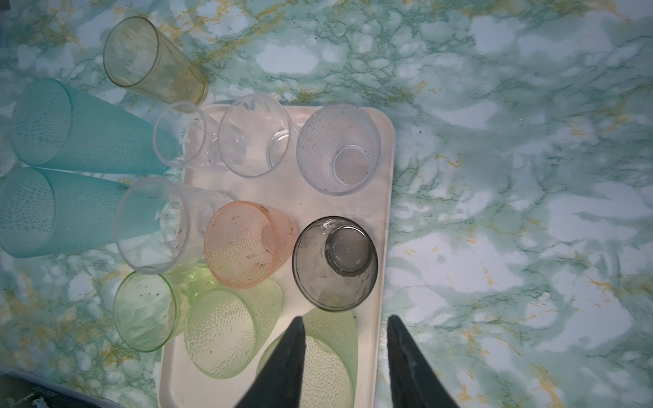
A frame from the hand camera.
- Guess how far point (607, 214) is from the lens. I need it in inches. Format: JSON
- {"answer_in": 8.8}
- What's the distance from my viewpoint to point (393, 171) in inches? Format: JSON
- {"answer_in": 10.4}
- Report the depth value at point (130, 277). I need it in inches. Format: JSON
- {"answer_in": 8.9}
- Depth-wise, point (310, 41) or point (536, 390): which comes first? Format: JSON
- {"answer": "point (536, 390)"}
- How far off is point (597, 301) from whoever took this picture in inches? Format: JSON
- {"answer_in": 8.7}
